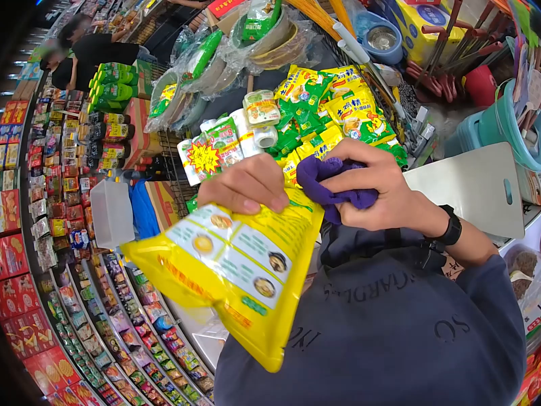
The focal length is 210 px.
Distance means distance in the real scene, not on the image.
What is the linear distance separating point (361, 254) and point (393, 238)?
7.4 cm

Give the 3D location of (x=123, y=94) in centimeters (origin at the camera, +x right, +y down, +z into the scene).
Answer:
(-71.3, -51.0, 70.2)

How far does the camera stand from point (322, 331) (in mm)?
220

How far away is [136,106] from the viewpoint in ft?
2.48

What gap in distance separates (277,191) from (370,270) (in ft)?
0.75

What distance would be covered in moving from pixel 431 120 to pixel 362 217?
128.2cm

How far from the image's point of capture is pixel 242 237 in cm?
14.2

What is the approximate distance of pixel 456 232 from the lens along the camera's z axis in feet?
0.67

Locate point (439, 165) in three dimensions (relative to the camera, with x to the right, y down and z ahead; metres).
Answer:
(0.717, -0.160, 0.656)

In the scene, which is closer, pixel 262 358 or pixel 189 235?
pixel 262 358

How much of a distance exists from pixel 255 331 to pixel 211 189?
0.11m

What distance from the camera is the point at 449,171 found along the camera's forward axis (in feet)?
2.07

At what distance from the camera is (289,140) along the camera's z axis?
2.217 ft

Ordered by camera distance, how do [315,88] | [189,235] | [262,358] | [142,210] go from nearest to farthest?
[262,358] < [189,235] < [315,88] < [142,210]

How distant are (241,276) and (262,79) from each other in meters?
0.83

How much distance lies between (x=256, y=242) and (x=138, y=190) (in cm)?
88.5

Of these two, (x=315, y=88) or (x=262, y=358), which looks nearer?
(x=262, y=358)

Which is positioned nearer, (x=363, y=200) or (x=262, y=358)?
(x=262, y=358)

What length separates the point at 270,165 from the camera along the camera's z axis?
0.19 meters

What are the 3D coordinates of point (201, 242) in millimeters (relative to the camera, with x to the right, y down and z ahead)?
(-47, 27, 136)

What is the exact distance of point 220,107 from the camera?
83.8 centimetres

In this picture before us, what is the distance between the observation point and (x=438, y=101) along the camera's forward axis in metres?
0.82

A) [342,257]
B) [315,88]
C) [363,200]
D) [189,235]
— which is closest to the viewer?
[189,235]
